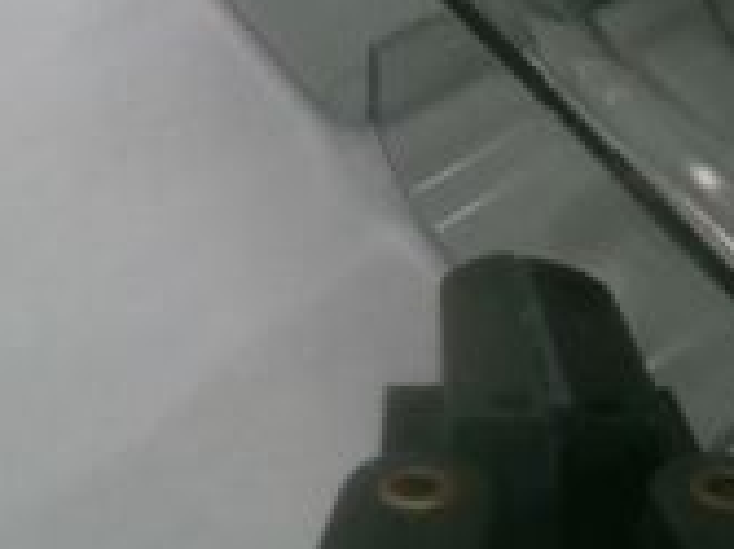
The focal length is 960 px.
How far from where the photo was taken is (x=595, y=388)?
0.08m

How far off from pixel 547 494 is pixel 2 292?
0.08m

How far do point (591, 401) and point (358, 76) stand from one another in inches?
2.90

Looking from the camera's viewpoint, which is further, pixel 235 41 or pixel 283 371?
pixel 235 41

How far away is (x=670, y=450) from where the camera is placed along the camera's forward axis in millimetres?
74

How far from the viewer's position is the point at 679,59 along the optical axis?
0.15 metres

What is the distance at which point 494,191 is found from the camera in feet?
0.41

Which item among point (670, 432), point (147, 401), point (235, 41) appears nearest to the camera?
point (670, 432)

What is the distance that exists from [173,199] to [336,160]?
0.02 m

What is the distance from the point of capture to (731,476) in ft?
0.23

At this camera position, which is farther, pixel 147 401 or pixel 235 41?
pixel 235 41

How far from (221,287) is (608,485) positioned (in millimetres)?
68

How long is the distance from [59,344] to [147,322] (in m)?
0.01

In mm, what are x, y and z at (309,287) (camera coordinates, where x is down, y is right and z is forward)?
(2, -7, 129)

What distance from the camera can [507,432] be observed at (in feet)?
0.24

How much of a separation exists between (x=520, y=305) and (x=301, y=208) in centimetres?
5.1

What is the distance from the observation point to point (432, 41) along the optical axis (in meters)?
0.11

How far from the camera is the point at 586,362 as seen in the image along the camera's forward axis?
8.1 cm

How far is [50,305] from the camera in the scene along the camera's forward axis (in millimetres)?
127

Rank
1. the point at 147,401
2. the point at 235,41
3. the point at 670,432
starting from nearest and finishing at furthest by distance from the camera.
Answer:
the point at 670,432 < the point at 147,401 < the point at 235,41

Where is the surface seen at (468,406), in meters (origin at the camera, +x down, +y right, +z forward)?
(0.010, 0.008, 0.076)

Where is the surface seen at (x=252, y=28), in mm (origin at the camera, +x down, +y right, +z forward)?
(-38, -18, 151)
